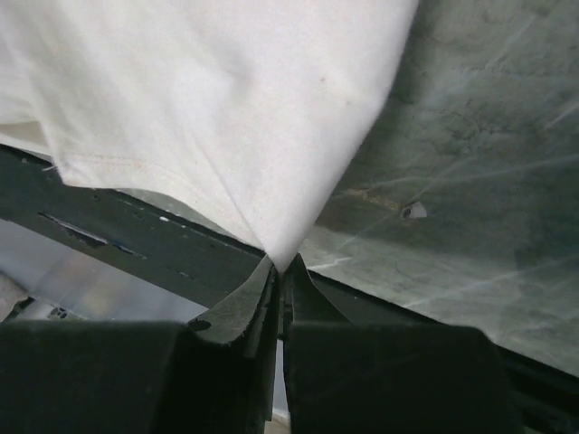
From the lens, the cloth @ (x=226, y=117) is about 4.7 in away.
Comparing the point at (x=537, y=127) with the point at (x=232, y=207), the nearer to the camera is the point at (x=537, y=127).
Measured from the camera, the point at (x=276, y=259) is 5.1 in away.
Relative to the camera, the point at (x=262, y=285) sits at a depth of 4.0 in.
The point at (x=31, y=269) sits 19.1 in from the camera.
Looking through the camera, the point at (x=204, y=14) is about 3.8 in away.
